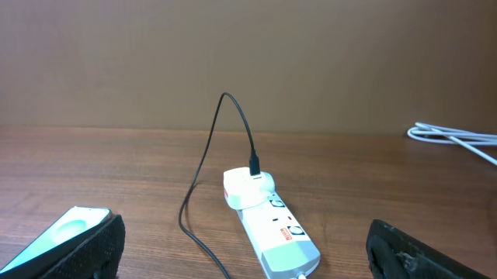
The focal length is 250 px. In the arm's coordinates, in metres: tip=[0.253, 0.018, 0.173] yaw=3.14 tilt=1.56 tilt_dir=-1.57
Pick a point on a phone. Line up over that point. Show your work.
Phone: at (81, 218)
Where the gripper would land: below the image
Gap right in the image ~ -0.238 m
Gap up in the image ~ 0.201 m
Image right, in the arm's axes = (cos(yaw), sin(yaw)) = (cos(3.14), sin(3.14)) = (-1.000, 0.002)
Image up, in the arm's axes = (-sin(yaw), cos(yaw)) = (-0.002, -1.000)
Move = gap right * image right + gap up * image up = -0.238 * (-1.000, 0.002) + 0.201 * (-0.002, -1.000) = (0.238, -0.201) m
Goal = tip + move = (0.253, 0.018) + (0.238, -0.201) = (0.491, -0.183) m
Distance to move = sqrt(0.238**2 + (-0.201)**2) = 0.312 m
Lined up before the move (within 0.02 m)? 0.312 >= 0.02, so no
